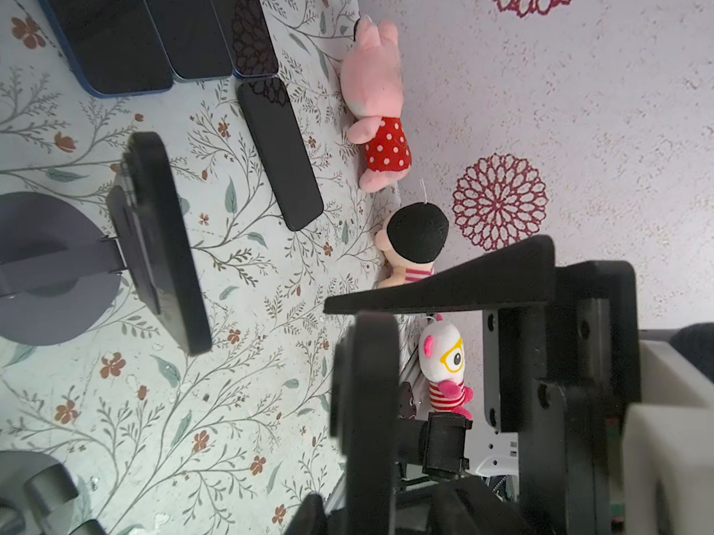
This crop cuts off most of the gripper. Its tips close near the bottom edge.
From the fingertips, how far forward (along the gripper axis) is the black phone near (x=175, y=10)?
319 mm
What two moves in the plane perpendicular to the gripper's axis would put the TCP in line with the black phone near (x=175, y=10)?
167 mm left / 148 mm up
